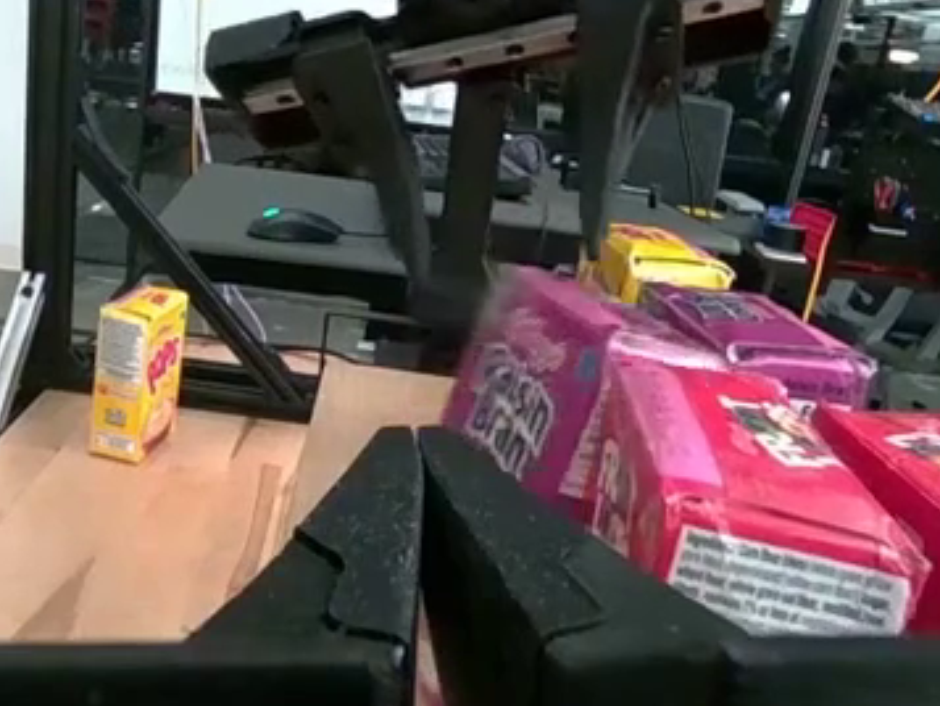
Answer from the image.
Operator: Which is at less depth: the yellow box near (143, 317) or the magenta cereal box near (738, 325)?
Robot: The magenta cereal box.
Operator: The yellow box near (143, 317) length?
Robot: 135 mm.
